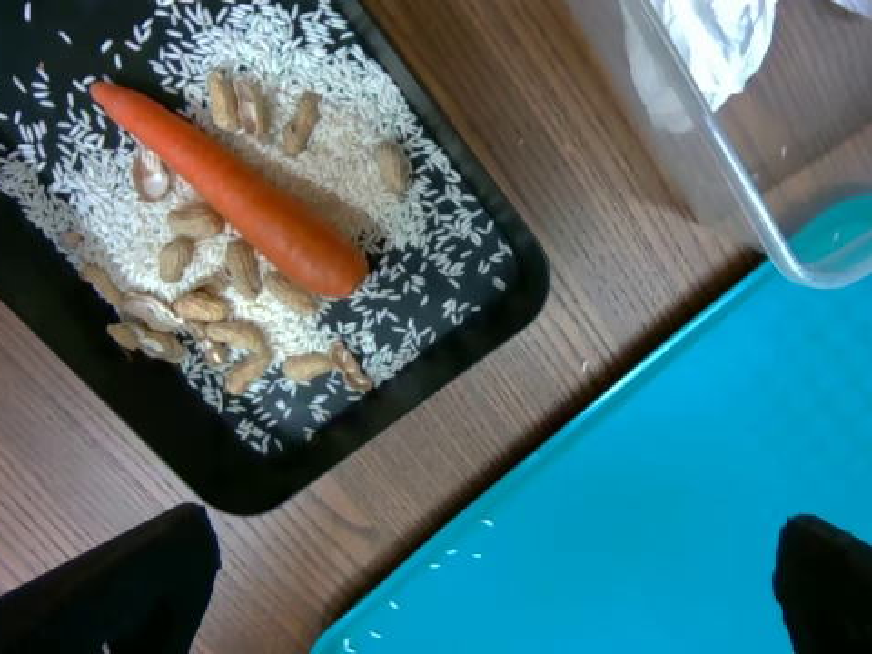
1. Left/right offset of the carrot at (280, 224) with respect to the end effector?
A: 9 centimetres to the left B: 9 centimetres to the right
A: 9 centimetres to the left
2. Work out how far left or right the black tray at (244, 480) is from the claw.
A: 12 centimetres to the right B: 12 centimetres to the left
B: 12 centimetres to the left
3. How far ahead of your fingertips is the black tray at (244, 480), counting only the way the gripper faces?
A: 15 centimetres B: 8 centimetres C: 5 centimetres
A: 15 centimetres
4. How far in front of the end effector tip, along its axis, is the teal tray at (856, 406)?
A: 42 centimetres B: 19 centimetres
B: 19 centimetres
5. How much reach is still needed along the approach axis to get level with the carrot at (280, 224)?
A: 75 centimetres B: 17 centimetres C: 36 centimetres
B: 17 centimetres
6. How far left or right of the fingertips is the teal tray at (856, 406)?
A: 19 centimetres to the left B: 19 centimetres to the right
B: 19 centimetres to the right
